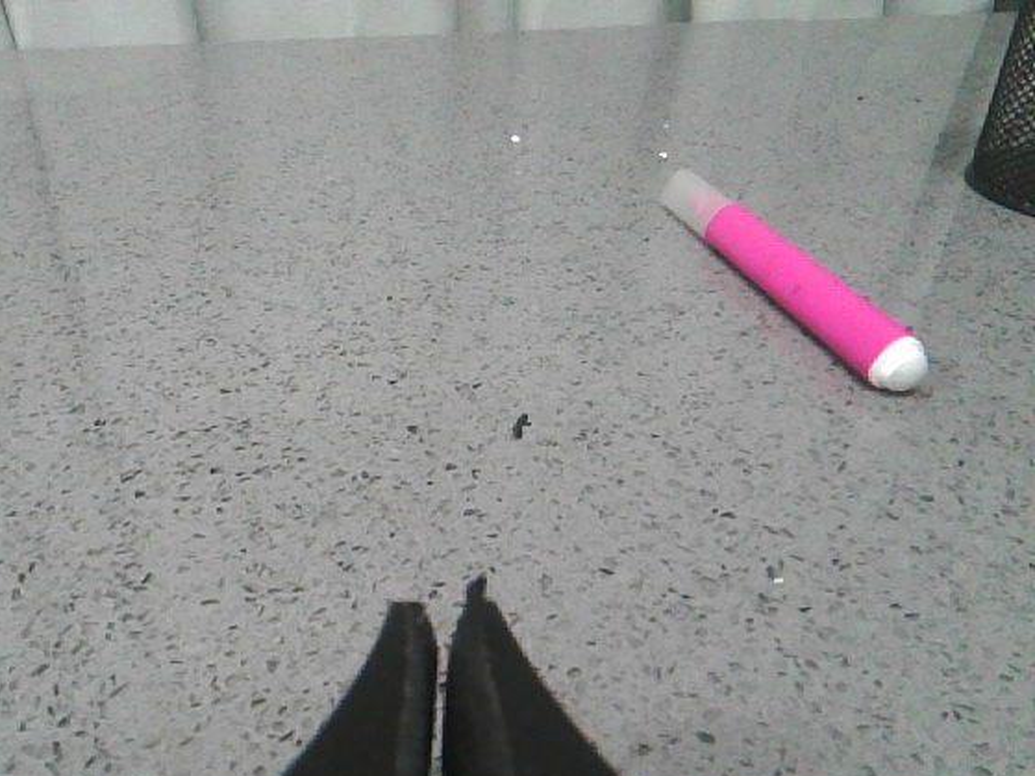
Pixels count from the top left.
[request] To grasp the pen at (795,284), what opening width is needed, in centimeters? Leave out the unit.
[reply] 1.6
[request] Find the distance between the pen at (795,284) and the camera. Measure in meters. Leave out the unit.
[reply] 0.271
